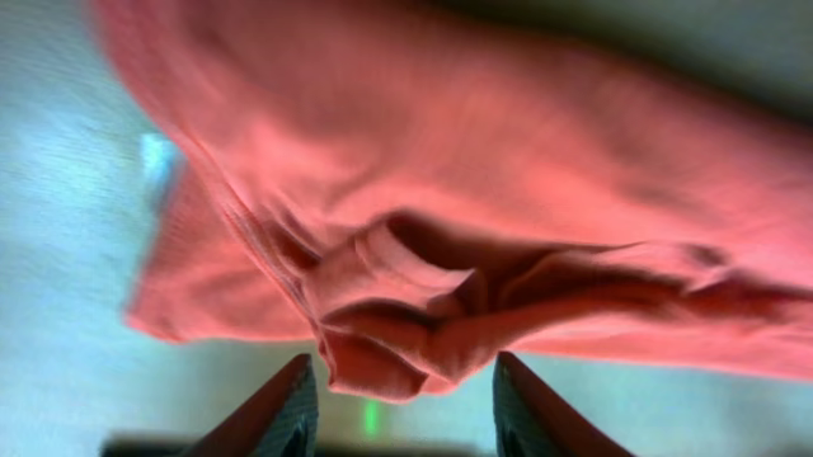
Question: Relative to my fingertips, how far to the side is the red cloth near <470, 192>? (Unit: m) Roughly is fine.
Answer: 0.02 m to the right

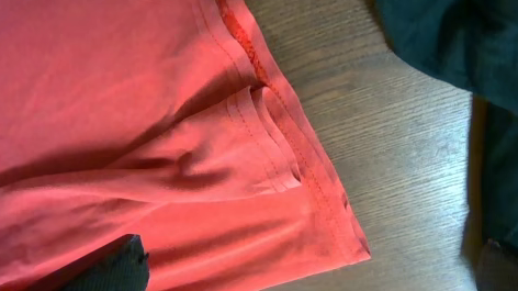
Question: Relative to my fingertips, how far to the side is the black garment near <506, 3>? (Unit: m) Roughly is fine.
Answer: 0.09 m to the right

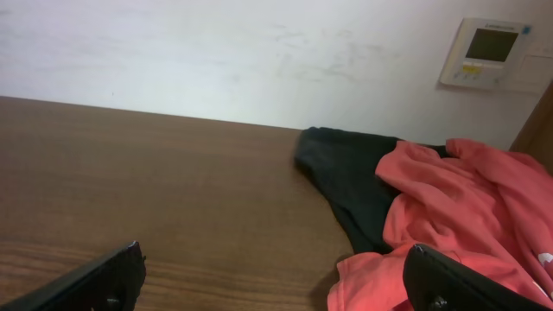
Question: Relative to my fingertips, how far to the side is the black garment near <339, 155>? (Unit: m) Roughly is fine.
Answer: 0.12 m to the right

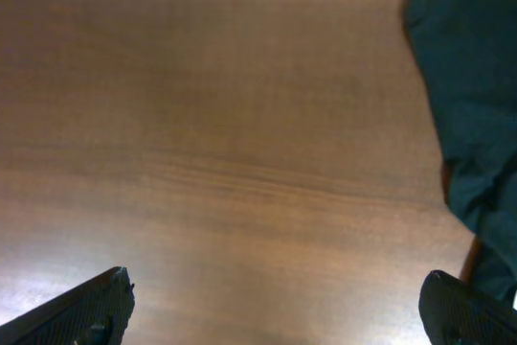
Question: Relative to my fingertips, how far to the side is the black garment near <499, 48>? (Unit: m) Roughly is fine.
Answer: 0.28 m to the right

